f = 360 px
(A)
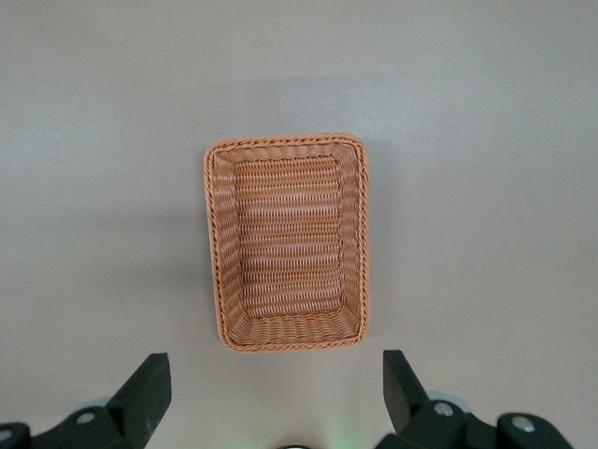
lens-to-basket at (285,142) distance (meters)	0.54
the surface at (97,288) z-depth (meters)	0.64
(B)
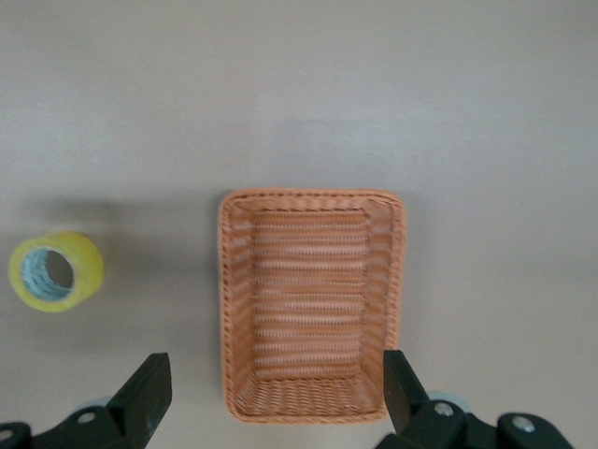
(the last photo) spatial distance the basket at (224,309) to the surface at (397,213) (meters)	0.27
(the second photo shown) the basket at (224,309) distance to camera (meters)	0.51
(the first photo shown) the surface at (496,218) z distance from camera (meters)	0.61
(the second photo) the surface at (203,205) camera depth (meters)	0.53
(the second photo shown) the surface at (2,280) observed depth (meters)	0.56
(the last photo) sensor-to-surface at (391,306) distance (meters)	0.49
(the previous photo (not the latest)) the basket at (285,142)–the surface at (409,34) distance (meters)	0.26
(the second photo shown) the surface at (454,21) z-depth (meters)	0.49
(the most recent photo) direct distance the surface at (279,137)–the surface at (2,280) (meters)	0.48
